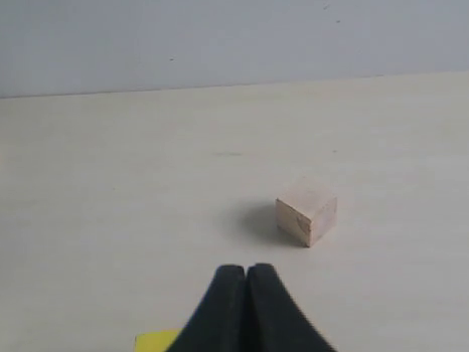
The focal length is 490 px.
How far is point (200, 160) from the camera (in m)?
0.55
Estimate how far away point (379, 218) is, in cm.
46.7
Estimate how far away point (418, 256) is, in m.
0.43
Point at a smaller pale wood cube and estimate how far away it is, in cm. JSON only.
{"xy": [307, 207], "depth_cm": 43.1}
